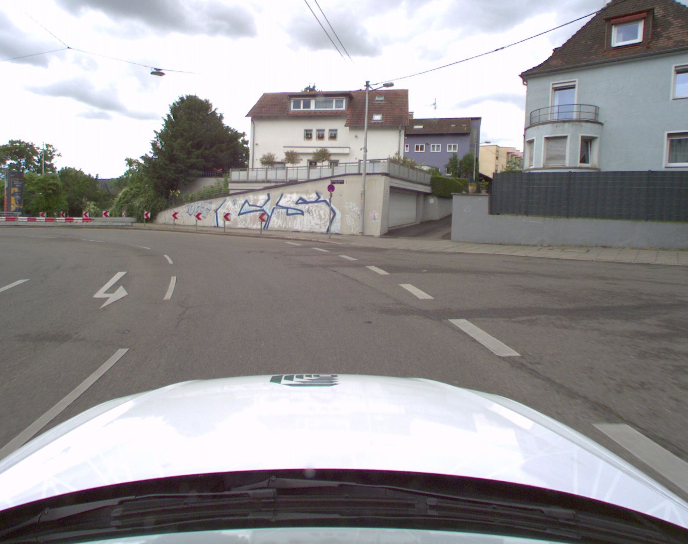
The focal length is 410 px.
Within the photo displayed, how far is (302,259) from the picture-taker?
13.7 meters

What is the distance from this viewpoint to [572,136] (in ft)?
66.1

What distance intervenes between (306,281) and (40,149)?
48293mm

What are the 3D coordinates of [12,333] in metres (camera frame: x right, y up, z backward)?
(-4.65, -0.86, -5.48)

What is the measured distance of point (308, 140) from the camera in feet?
110

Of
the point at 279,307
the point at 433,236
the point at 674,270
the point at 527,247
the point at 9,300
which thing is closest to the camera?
the point at 279,307

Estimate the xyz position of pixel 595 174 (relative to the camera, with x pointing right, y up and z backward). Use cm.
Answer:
(957, 378, -1684)

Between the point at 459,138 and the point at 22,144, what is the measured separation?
53.9 m

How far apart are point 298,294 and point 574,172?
46.9ft

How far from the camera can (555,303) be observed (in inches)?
283

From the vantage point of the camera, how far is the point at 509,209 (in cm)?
1878

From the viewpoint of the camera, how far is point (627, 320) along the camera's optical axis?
20.4 feet

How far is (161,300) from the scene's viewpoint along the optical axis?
24.7 ft

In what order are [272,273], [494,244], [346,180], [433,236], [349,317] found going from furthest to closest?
[346,180]
[433,236]
[494,244]
[272,273]
[349,317]

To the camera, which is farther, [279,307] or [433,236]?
[433,236]

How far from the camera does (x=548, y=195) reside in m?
17.8

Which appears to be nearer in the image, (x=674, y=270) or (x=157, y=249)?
(x=674, y=270)

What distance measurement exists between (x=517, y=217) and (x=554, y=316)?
13.3m

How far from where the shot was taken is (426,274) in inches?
409

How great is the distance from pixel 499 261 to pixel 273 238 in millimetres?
11950

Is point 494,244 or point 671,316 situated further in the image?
point 494,244

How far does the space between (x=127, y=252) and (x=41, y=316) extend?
1151cm

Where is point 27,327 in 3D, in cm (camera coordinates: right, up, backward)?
(-459, -81, -567)
